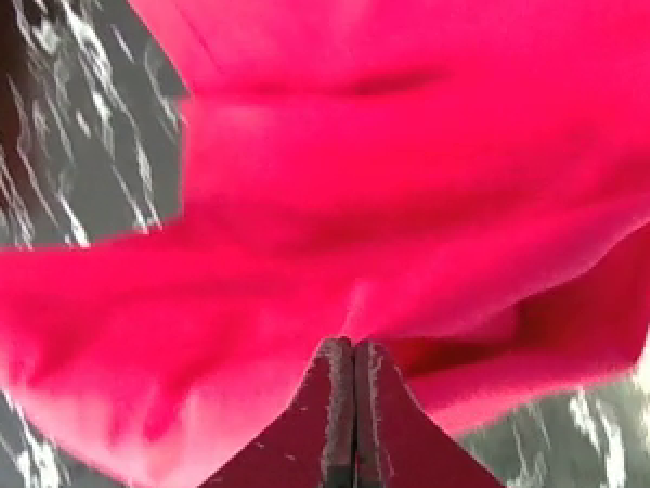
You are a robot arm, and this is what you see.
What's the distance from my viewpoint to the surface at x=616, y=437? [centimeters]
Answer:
Along the camera's viewing axis, the surface at x=616, y=437 is 30.2 centimeters out.
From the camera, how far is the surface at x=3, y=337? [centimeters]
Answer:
The camera sees the surface at x=3, y=337 at a depth of 26.2 centimeters.
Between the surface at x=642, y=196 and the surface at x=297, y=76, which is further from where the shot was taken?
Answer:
Of the two, the surface at x=297, y=76 and the surface at x=642, y=196, the farther is the surface at x=297, y=76.
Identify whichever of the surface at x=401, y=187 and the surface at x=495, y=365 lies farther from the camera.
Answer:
Between the surface at x=401, y=187 and the surface at x=495, y=365, the one lying at greater depth is the surface at x=401, y=187.
